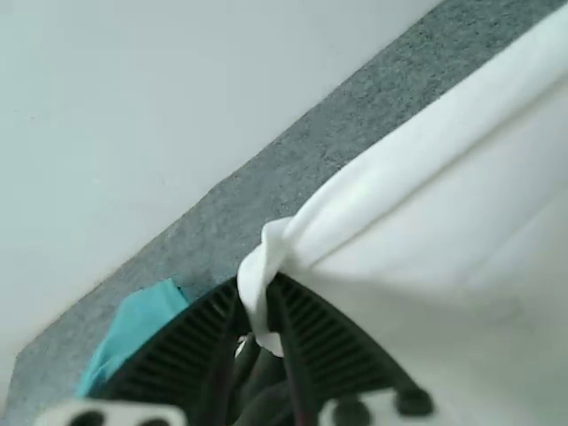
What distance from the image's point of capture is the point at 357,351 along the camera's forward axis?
0.09m

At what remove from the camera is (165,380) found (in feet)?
0.28

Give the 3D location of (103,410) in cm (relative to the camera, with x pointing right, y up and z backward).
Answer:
(-3.1, -3.6, -7.3)

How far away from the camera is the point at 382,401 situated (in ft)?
0.25

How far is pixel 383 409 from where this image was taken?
0.07 meters

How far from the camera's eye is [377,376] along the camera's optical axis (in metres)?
0.09

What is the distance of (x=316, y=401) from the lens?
3.21 inches

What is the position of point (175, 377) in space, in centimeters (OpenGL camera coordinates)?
(-2.1, -3.6, -8.8)

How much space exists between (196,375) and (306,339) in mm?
28

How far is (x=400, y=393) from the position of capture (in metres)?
0.08

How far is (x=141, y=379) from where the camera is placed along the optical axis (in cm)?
8.6

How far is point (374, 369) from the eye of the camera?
3.43 inches

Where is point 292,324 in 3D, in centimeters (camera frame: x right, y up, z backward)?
(0.5, -3.0, -10.7)
